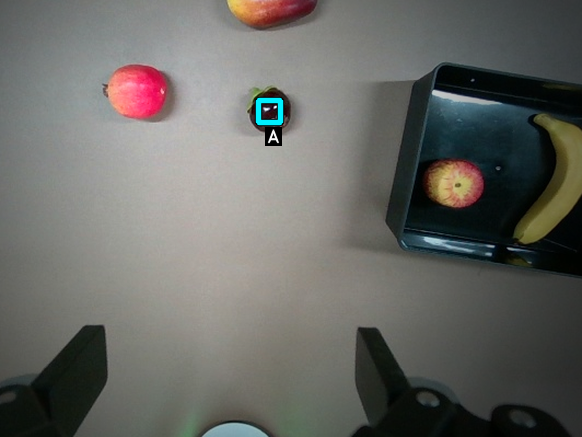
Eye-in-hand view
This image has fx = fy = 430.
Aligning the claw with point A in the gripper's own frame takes 1.0 inches to the right and 5.1 inches up.
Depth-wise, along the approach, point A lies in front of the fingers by 16.8 inches.
